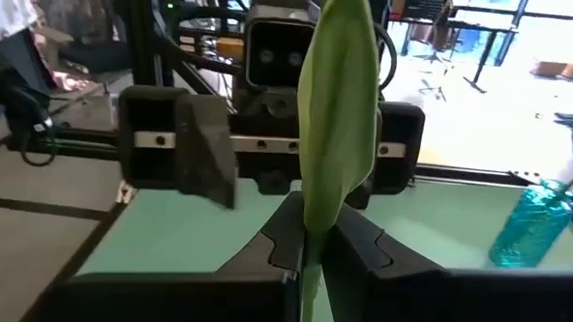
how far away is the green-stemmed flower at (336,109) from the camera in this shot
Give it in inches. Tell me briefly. Measured from the camera, the green-stemmed flower at (336,109) is 2.9 in away.
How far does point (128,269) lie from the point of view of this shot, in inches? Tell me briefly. Measured from the camera, point (128,269) is 14.9 in away.
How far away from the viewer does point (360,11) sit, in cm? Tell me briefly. From the viewpoint of this photo, point (360,11) is 6.7 cm away.
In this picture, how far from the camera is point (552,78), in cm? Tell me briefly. The range from the camera to point (552,78) is 379.5 cm.
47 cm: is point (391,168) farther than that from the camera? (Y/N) N
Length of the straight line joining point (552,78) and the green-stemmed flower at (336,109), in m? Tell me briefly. Straight-line distance, point (552,78) to the green-stemmed flower at (336,109): 5.038 m.
